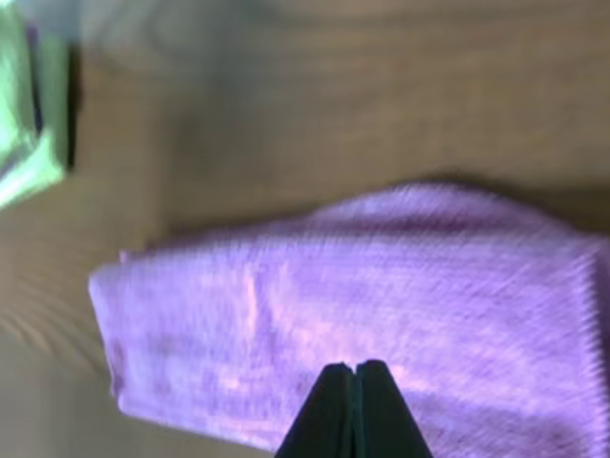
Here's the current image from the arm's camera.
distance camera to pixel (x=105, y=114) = 451 millimeters
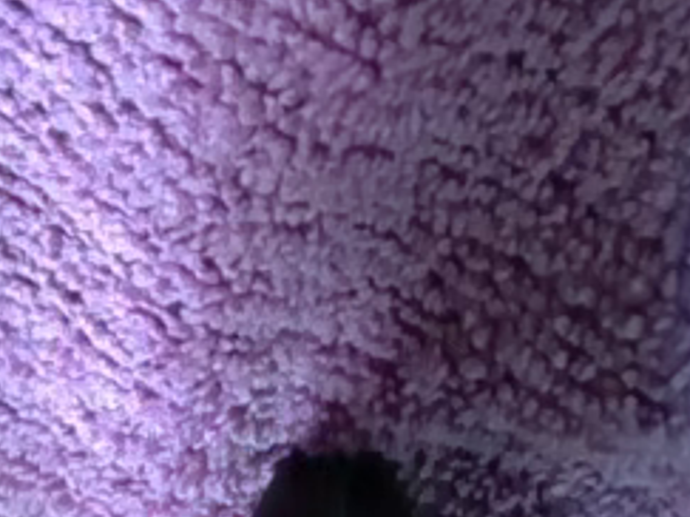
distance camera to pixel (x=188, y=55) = 72 millimeters
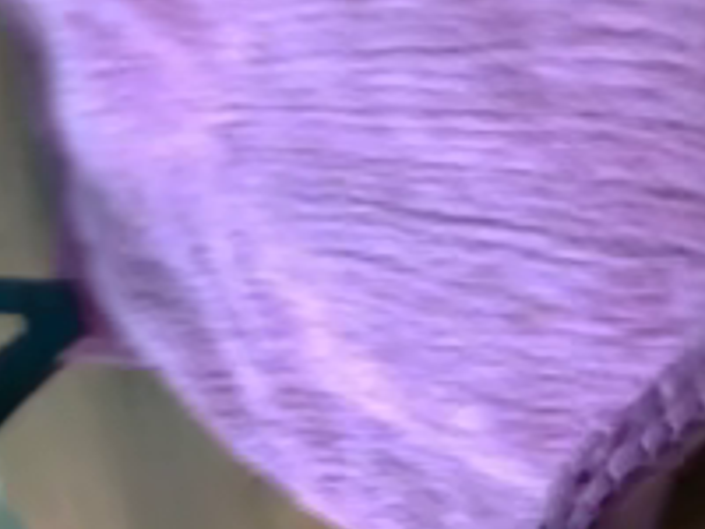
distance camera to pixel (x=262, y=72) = 184 millimeters
